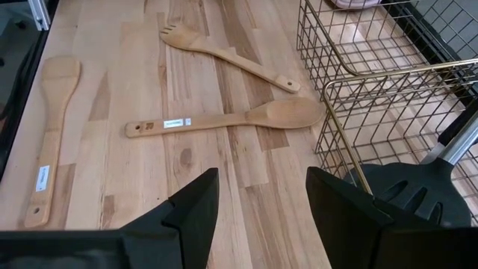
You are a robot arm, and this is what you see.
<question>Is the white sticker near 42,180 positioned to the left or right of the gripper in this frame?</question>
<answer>left</answer>
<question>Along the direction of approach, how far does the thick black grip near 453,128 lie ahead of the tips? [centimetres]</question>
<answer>approx. 19.9 cm</answer>
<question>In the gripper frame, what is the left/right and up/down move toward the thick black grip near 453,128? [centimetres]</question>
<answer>right by 26.2 cm / down by 4.6 cm</answer>
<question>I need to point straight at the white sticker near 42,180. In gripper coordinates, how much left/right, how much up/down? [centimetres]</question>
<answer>left by 28.2 cm / down by 11.5 cm</answer>
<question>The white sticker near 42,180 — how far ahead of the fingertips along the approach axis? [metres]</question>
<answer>approx. 0.184 m</answer>
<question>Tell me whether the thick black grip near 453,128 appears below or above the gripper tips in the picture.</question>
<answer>above</answer>
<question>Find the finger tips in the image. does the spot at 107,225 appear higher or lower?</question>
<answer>lower</answer>
